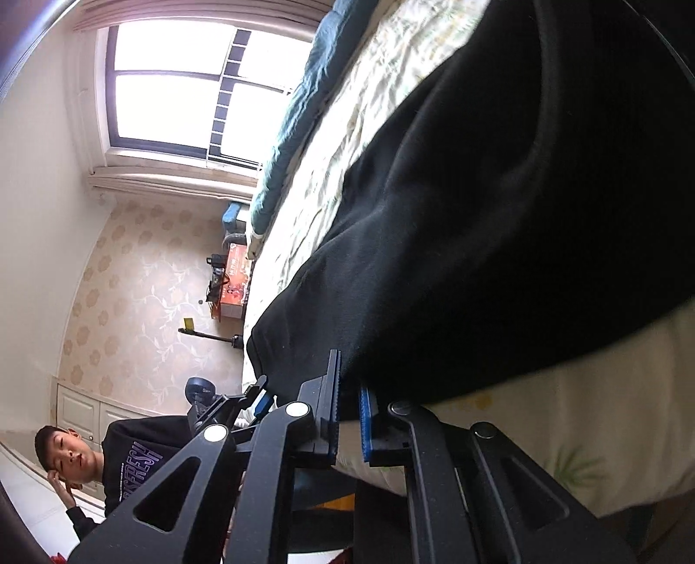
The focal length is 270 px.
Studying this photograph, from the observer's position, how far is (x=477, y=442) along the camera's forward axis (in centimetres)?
6.4

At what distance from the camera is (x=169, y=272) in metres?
1.955

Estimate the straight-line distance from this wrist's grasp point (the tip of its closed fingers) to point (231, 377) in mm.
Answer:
2122

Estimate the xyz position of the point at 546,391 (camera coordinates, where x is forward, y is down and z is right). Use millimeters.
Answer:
(76, 38, 75)

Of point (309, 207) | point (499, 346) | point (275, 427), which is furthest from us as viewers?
point (309, 207)

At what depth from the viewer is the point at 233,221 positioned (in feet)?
6.366

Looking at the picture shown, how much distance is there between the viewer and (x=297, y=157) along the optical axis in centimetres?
83.3

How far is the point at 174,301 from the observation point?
6.245 ft

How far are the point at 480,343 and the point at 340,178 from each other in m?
0.327

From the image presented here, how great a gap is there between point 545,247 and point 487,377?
0.204 feet

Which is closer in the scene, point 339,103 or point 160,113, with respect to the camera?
point 339,103

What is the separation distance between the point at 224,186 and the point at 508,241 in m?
2.274

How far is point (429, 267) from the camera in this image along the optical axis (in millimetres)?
107

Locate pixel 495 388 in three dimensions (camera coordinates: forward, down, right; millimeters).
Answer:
(100, 44, 64)

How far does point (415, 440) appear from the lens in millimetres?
68

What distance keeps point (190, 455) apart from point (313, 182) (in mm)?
552

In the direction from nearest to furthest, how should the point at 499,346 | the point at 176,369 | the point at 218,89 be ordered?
the point at 499,346
the point at 218,89
the point at 176,369

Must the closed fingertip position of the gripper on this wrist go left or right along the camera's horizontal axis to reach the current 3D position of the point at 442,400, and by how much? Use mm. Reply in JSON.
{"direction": "right", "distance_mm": 45}

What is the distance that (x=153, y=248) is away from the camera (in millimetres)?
1940

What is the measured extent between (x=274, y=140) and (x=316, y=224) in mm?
670

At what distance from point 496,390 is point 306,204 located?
512mm

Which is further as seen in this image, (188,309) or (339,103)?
(188,309)

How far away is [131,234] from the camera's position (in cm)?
186.1

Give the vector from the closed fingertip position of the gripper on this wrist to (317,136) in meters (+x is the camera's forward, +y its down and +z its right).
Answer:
(0.503, -0.458, -0.092)

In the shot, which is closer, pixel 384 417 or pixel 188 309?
pixel 384 417

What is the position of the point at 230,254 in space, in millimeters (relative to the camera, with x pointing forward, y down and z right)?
(1950, -289, -962)

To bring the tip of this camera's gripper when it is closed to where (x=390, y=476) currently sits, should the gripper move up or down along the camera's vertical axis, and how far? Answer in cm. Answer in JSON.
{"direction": "down", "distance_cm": 9.6}
